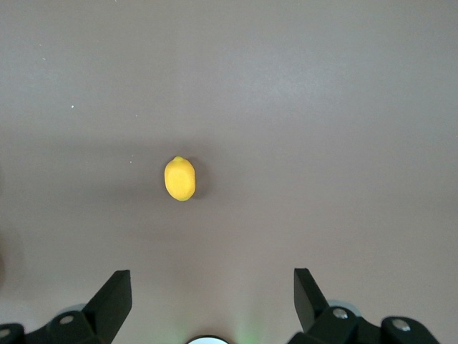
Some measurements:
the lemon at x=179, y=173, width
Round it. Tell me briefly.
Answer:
Around 0.06 m, I'd say.
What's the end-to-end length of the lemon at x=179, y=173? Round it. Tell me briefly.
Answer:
Approximately 0.09 m.
